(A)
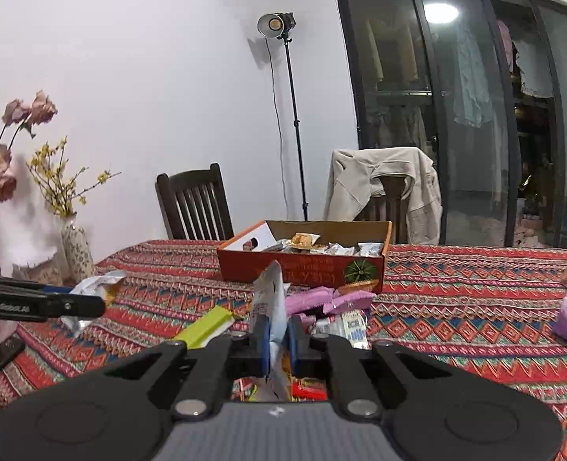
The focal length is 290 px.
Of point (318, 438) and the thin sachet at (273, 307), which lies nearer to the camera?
It looks like point (318, 438) is nearer.
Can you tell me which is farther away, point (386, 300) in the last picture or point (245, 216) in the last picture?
Point (245, 216) in the last picture, by depth.
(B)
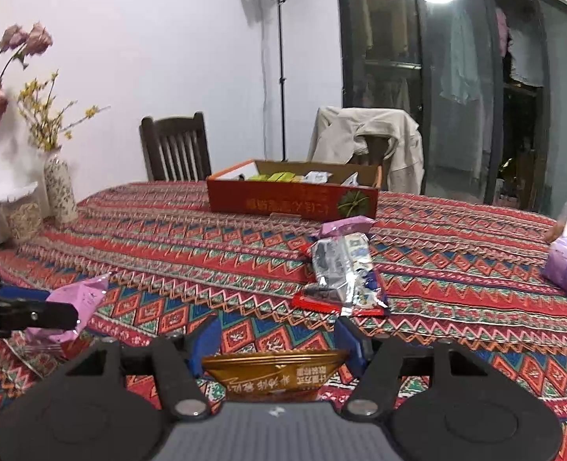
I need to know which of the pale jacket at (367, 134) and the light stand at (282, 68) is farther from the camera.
My answer is the light stand.
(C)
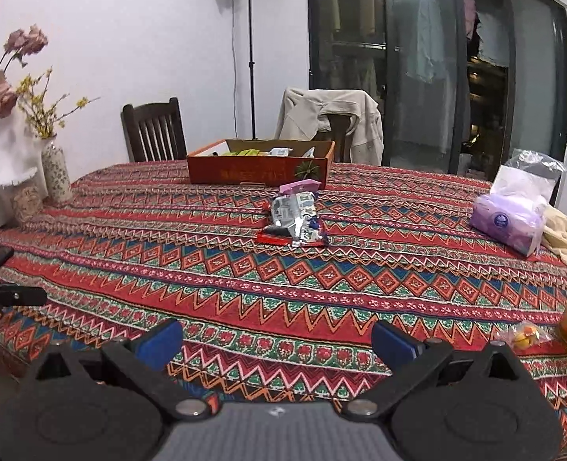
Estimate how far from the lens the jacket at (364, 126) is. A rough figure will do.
Roughly 53 in.
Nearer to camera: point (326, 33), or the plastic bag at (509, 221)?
That's the plastic bag at (509, 221).
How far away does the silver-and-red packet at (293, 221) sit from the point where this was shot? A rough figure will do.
The silver-and-red packet at (293, 221) sits about 16 in away.
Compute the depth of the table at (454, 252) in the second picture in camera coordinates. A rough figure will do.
Depth: 15 in.
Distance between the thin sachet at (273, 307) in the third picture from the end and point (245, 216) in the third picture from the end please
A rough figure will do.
60 in or so.
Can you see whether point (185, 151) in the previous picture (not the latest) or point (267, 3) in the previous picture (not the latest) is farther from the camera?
Point (267, 3) in the previous picture (not the latest) is deeper.
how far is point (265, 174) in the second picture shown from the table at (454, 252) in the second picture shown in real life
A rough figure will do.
Close to 20 in.
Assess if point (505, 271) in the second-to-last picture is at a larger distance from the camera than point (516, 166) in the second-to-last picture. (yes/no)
no
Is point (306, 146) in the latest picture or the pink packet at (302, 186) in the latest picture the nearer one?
The pink packet at (302, 186) in the latest picture is nearer.
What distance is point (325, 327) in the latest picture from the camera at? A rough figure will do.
About 11 in from the camera.
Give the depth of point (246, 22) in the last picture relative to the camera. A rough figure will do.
About 65 in from the camera.
